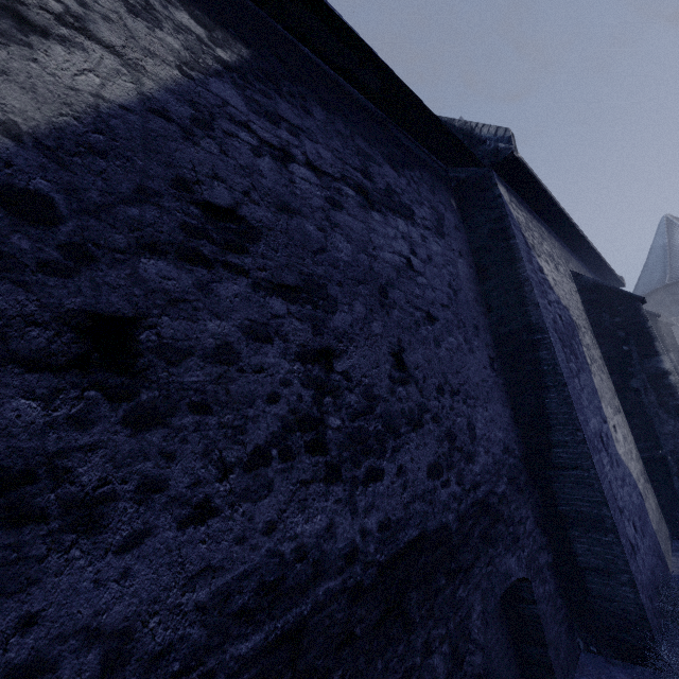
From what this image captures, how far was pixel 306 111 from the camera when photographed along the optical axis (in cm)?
333

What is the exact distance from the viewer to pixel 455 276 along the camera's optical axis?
15.8 feet

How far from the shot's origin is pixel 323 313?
2.63 metres

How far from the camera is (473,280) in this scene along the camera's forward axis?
5.36 m

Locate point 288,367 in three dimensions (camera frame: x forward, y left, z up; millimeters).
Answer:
(2234, 339, -185)

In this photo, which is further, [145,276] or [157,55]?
[157,55]

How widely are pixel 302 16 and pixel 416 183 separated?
7.48 ft

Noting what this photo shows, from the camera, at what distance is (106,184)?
1.77 metres

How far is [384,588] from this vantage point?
7.41 ft

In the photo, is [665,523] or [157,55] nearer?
[157,55]

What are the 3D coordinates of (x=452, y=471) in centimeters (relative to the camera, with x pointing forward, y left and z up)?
(330, -110, -128)

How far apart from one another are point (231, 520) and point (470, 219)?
18.5 feet

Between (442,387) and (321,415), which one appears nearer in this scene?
(321,415)

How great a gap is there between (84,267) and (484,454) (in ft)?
13.3

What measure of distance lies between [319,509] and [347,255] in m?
2.08

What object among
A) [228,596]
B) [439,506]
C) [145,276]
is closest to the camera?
[228,596]

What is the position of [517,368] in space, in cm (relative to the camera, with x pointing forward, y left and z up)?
(510, -267, -44)

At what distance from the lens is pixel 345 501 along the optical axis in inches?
87.8

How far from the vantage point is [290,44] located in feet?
11.5

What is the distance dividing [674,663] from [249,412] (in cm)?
532

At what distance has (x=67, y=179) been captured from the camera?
1646 mm

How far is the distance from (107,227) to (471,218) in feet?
17.8

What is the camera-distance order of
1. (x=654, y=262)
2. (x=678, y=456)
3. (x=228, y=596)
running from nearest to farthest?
(x=228, y=596) → (x=678, y=456) → (x=654, y=262)
